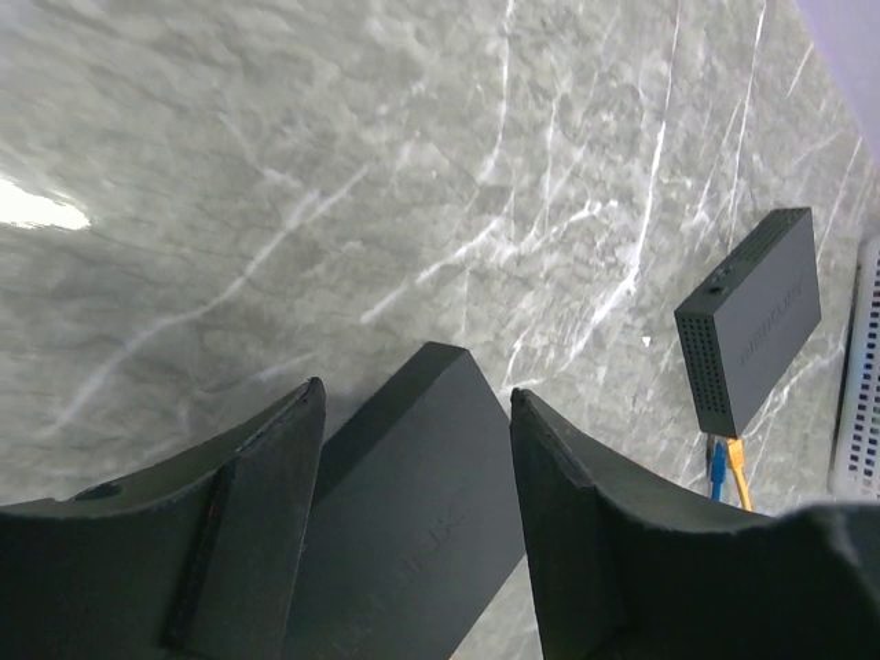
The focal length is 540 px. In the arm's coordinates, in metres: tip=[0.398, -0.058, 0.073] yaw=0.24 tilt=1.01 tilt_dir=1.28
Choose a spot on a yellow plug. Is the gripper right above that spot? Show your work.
Yellow plug: at (732, 443)
Where the gripper would land: (318, 372)
Offset right in the image ≈ 0.316 m
Offset up in the image ≈ -0.074 m
Image right, in the arm's axes = (cos(yaw), sin(yaw)) = (cos(0.24), sin(0.24)) = (0.971, 0.238)
Image up, in the arm's axes = (-sin(yaw), cos(yaw)) = (-0.238, 0.971)
Move = offset right × image right + offset up × image up = 0.316 × (0.971, 0.238) + (-0.074) × (-0.238, 0.971) = (0.324, 0.003) m
New position = tip + move = (0.398, -0.058) + (0.324, 0.003) = (0.722, -0.055) m
Distance to move = √(0.324² + 0.003²) = 0.324 m
Lined up (within 0.02 m)? 0.324 ≥ 0.02, so no
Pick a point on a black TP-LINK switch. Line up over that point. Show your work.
Black TP-LINK switch: at (752, 312)
Where the gripper would land: (318, 372)
Offset right in the image ≈ 0.295 m
Offset up in the image ≈ 0.020 m
Image right, in the arm's axes = (cos(yaw), sin(yaw)) = (cos(0.24), sin(0.24)) = (0.971, 0.238)
Image up, in the arm's axes = (-sin(yaw), cos(yaw)) = (-0.238, 0.971)
Move = offset right × image right + offset up × image up = 0.295 × (0.971, 0.238) + 0.020 × (-0.238, 0.971) = (0.282, 0.090) m
New position = tip + move = (0.398, -0.058) + (0.282, 0.090) = (0.680, 0.032) m
Distance to move = √(0.282² + 0.090²) = 0.296 m
Already lined up (within 0.02 m)? 0.296 ≥ 0.02, so no
